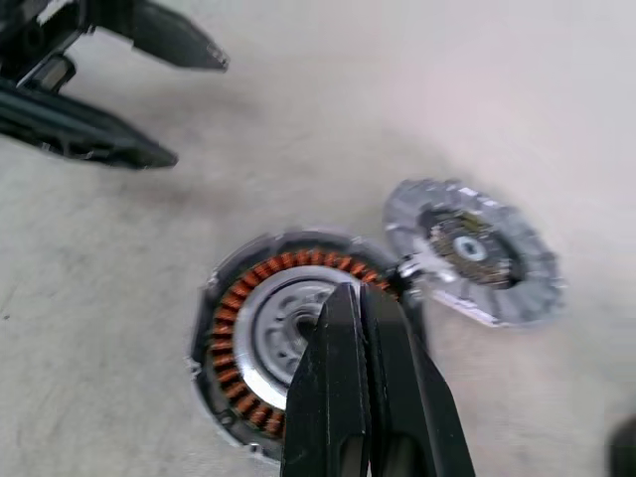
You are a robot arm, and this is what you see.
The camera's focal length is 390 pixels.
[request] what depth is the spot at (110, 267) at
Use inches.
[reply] 6.6
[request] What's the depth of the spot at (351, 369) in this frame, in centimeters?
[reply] 6.8
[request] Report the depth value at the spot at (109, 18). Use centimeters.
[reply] 19.2
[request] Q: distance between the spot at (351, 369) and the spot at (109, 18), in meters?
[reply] 0.211
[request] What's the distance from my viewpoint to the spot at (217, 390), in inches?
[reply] 5.0
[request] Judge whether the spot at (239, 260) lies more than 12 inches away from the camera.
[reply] Nope
